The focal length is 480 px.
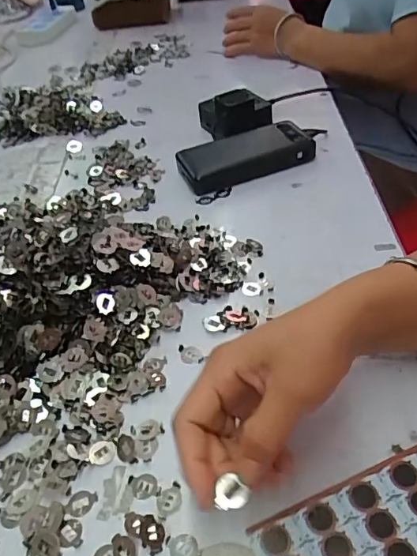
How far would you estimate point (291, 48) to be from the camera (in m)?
0.817

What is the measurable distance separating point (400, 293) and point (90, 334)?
0.239m

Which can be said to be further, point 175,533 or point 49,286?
point 49,286

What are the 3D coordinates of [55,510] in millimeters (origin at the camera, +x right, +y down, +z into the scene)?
(-97, 149, 313)

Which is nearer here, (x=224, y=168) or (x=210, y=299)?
(x=210, y=299)

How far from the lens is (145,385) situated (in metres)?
0.370

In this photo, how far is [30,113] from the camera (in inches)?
28.38

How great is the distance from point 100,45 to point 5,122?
0.359 m

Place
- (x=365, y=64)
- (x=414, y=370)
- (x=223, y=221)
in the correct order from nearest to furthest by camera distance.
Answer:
(x=414, y=370)
(x=223, y=221)
(x=365, y=64)

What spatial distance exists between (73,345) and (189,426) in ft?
0.527

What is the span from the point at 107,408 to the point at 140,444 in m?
0.039

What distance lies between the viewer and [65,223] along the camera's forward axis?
1.714 feet

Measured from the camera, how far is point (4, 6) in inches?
47.88

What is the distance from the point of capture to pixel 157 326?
1.338 ft

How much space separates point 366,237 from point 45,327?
30.6cm

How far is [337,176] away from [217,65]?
406 millimetres

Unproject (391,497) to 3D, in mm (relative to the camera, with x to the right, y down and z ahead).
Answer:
(112, 135, 289)

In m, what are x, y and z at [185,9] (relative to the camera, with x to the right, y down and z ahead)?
(-0.053, -0.629, 1.149)

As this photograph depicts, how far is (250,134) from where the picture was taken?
0.576 meters

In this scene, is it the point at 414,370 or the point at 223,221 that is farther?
the point at 223,221

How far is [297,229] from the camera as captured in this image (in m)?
0.491

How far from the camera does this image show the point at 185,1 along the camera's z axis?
115.7 cm

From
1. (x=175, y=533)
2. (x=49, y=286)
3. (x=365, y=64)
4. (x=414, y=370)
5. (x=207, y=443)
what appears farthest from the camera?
(x=365, y=64)
